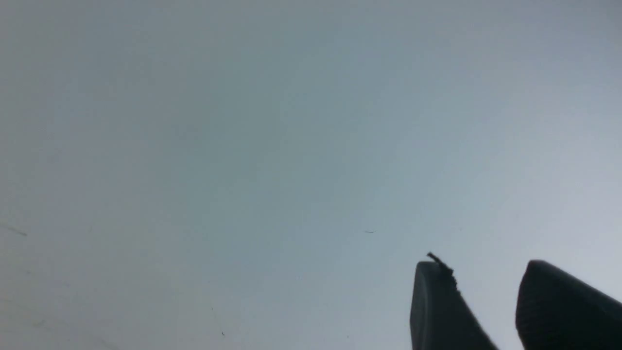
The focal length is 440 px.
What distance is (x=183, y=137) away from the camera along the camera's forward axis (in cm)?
32.2

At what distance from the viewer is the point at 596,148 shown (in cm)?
34.8

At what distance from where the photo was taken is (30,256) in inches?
12.87

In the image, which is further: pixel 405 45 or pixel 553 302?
pixel 405 45

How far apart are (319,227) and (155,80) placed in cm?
16.2

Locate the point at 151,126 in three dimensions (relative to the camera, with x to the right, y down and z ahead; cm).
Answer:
(-11.8, -3.9, 31.9)

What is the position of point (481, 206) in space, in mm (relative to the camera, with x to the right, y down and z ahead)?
(132, 20, 349)

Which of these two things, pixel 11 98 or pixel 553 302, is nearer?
pixel 553 302

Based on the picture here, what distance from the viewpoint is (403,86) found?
32.9cm

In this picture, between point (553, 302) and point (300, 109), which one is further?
point (300, 109)

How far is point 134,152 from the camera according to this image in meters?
0.32

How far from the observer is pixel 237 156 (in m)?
0.33

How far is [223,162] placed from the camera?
1.075 ft

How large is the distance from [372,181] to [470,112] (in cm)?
9.1

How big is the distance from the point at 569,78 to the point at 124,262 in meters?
0.37

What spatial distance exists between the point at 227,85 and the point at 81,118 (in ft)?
0.35

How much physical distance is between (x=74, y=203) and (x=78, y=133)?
0.05m

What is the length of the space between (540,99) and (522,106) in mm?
15

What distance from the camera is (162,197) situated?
328mm

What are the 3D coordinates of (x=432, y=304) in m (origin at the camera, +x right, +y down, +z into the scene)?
(0.024, 0.025, 0.090)

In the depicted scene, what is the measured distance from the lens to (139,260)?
1.099ft
